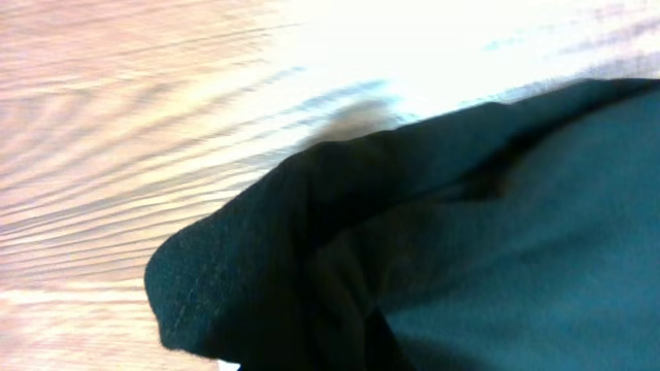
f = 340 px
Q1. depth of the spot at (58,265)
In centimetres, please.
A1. It's 22.1 centimetres away.

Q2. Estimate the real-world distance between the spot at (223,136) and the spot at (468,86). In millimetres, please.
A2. Looks like 133 millimetres.

